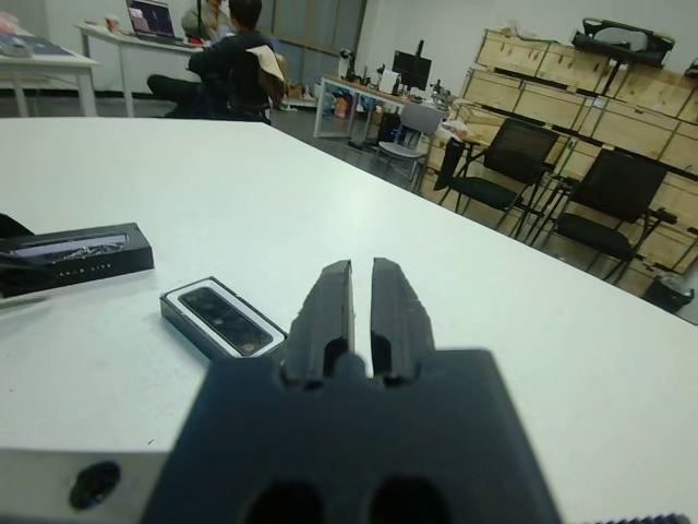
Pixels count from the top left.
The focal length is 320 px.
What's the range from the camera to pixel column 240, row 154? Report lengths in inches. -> 26.3 in
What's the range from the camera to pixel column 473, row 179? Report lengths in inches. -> 89.2 in
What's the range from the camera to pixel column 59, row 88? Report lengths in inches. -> 117.0 in
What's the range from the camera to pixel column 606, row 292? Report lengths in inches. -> 20.6 in
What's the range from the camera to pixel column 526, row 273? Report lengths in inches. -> 20.1 in
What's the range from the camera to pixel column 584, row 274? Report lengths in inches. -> 22.0 in
